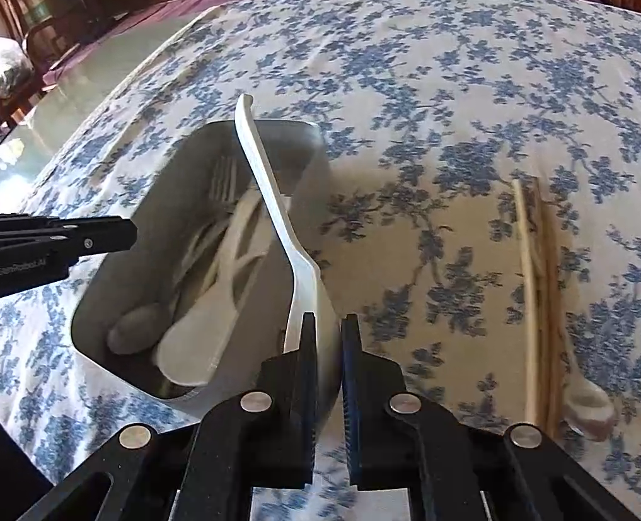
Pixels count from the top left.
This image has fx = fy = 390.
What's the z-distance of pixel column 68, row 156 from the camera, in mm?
Roughly 459mm.
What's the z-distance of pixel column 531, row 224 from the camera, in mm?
Roughly 240mm.
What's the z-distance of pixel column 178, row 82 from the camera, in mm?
Roughly 479mm.
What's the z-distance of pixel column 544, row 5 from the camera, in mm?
Roughly 424mm.
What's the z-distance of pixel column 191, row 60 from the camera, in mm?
Roughly 527mm.
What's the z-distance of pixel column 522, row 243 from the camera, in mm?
Roughly 233mm.
